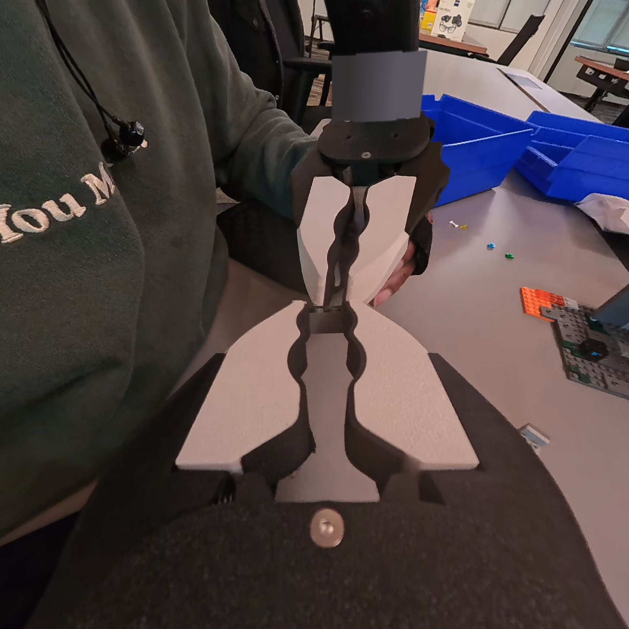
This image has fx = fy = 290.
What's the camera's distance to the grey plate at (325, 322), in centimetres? 13.7 centimetres
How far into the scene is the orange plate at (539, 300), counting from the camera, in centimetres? 33.9 centimetres
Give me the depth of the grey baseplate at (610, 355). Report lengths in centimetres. 28.9 centimetres
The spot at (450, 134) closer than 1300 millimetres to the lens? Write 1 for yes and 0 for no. 1
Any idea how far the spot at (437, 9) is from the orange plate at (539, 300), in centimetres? 303.4 centimetres
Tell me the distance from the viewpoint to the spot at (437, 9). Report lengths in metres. 2.233 metres
